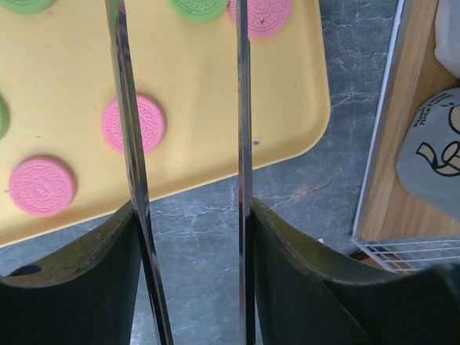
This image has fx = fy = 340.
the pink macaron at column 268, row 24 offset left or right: 5.2 centimeters right
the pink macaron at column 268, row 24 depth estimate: 23.5 centimeters
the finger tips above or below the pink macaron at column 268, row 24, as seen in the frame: below
